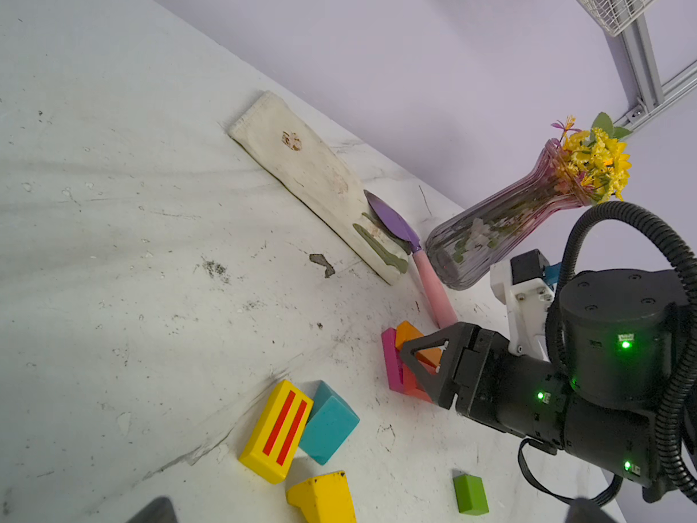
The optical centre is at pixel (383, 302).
Query: Camera-frame coordinates of the pink handle (x forward, y left, z up), in centimetres?
Result: (50.4, -7.0, 2.7)
